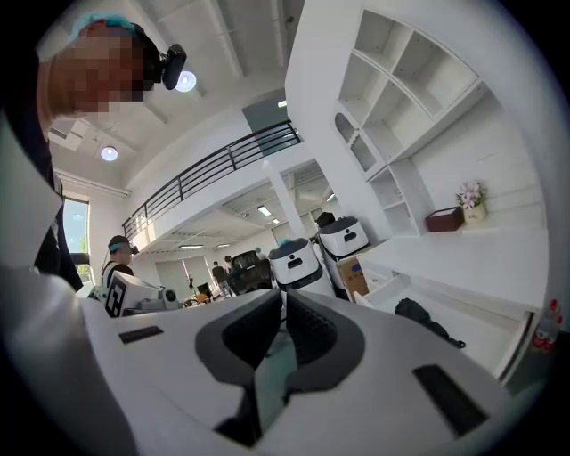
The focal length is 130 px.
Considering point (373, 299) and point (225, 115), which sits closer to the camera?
point (373, 299)

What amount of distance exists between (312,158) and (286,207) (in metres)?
1.098

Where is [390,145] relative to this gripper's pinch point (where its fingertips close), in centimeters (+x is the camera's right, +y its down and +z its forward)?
(72.6, -59.6, 59.5)

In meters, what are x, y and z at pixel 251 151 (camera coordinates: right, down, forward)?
(-0.765, -1.645, 2.765)

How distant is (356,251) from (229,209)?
330.3 cm

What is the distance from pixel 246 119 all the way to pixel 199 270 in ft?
18.541

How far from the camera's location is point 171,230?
250.7 centimetres

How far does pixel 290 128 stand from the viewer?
2.696m

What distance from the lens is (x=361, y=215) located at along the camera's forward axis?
5.778 ft

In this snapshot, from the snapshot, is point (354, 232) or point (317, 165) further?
point (317, 165)

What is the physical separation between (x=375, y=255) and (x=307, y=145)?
96.91 inches

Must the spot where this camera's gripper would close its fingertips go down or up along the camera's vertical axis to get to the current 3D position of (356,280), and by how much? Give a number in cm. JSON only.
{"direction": "down", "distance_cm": 48.5}

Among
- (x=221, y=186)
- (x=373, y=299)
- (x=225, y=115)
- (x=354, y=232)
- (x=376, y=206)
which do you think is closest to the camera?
(x=373, y=299)

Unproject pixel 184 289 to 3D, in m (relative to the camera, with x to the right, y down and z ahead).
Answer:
(-4.032, 2.575, 4.338)

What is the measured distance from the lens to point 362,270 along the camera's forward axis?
90.2 cm

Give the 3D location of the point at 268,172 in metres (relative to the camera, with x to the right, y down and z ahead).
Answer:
(-0.326, -1.004, 2.461)

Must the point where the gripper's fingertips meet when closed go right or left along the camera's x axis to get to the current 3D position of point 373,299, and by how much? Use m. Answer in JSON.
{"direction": "right", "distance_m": 0.412}

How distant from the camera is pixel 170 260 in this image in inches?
165.81

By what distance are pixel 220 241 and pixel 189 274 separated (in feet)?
6.472

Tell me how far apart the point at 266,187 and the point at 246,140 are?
4.117 feet

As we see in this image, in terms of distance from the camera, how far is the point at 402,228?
905mm

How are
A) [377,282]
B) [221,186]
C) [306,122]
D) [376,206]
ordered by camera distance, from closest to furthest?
1. [377,282]
2. [376,206]
3. [306,122]
4. [221,186]

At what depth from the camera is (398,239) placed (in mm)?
830

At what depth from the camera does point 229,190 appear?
245.8 centimetres

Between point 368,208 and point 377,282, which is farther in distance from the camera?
point 368,208

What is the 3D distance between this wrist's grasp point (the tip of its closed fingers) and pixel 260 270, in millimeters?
1432

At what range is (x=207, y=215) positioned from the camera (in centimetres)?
326.7
